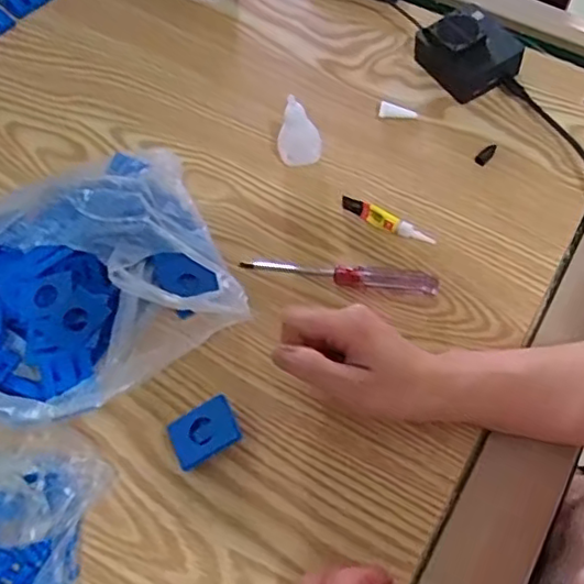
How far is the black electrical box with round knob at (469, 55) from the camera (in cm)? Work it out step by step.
Edges: (435, 21), (500, 85)
Actual span across the view ~ 8.3 cm
Apparent span = sqrt((500 - 435)**2 + (85 - 21)**2) = 91 px
Focal length ~ 660 px
Distance from the camera = focal length * actual span / apparent span = 660 * 8.3 / 91 = 60.2 cm
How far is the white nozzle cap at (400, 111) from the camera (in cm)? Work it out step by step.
Edges: (379, 106), (417, 118)
Actual span across the view ~ 3.6 cm
Apparent span = sqrt((417 - 379)**2 + (118 - 106)**2) = 40 px
Distance from the camera = focal length * actual span / apparent span = 660 * 3.6 / 40 = 59.4 cm
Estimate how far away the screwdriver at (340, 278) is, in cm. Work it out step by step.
Edges: (238, 264), (439, 284)
Actual span across the view ~ 15.5 cm
Apparent span = sqrt((439 - 238)**2 + (284 - 264)**2) = 202 px
Distance from the camera = focal length * actual span / apparent span = 660 * 15.5 / 202 = 50.6 cm
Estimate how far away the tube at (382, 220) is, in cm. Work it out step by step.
Edges: (341, 198), (434, 244)
Actual span across the view ~ 8.3 cm
Apparent span = sqrt((434 - 341)**2 + (244 - 198)**2) = 104 px
Distance from the camera = focal length * actual span / apparent span = 660 * 8.3 / 104 = 52.7 cm
